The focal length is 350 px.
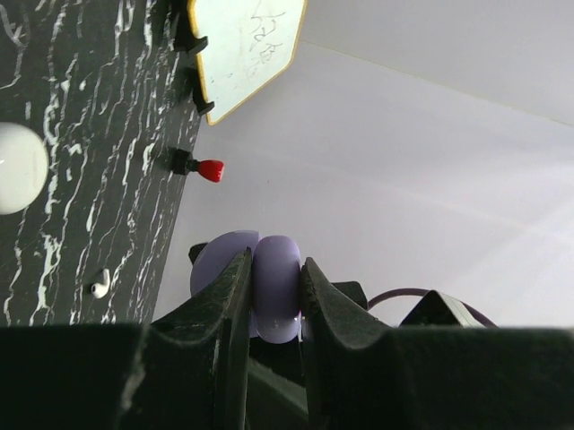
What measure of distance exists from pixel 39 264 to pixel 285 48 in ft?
1.679

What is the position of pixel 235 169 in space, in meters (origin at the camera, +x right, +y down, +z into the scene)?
(-0.091, -0.096, 0.707)

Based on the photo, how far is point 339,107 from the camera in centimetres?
71.8

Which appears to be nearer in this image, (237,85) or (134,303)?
(134,303)

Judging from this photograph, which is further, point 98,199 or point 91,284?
point 91,284

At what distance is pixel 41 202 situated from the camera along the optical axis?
0.245 m

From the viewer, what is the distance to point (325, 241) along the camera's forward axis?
72.4cm

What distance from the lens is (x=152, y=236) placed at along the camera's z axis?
1.783ft

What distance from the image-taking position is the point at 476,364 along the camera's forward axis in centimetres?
3.4

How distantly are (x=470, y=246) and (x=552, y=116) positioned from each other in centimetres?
32.8

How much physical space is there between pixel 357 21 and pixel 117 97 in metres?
0.502

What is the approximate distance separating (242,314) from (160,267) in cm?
58.4

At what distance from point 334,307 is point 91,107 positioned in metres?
0.272

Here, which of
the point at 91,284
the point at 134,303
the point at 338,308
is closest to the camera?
the point at 338,308

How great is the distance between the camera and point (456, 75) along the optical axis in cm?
70.0

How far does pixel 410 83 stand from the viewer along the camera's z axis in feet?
2.383

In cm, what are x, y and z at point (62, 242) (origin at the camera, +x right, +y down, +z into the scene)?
(-17.8, 2.0, 28.4)

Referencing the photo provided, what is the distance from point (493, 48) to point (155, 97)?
59.5cm

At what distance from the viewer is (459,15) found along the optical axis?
1.933ft

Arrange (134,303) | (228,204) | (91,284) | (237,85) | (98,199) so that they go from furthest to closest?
(228,204), (237,85), (134,303), (91,284), (98,199)

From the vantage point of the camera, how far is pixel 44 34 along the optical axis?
0.206 m

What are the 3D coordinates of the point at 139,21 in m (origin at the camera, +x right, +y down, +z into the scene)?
(-0.130, -0.181, 0.320)

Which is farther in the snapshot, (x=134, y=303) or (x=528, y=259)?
(x=528, y=259)
